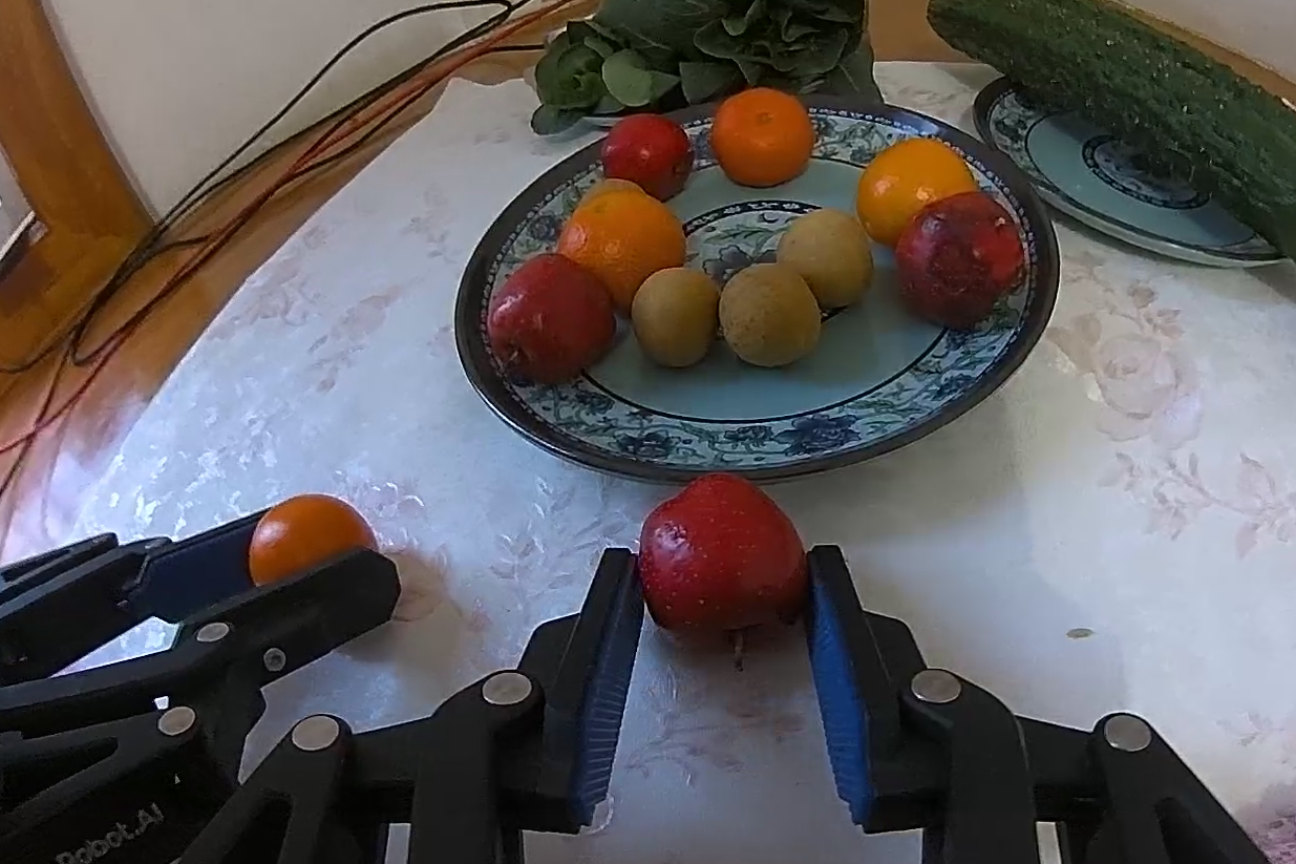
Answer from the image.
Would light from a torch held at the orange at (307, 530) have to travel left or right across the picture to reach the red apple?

Right.

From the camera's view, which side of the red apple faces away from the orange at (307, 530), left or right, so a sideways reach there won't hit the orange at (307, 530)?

Right.

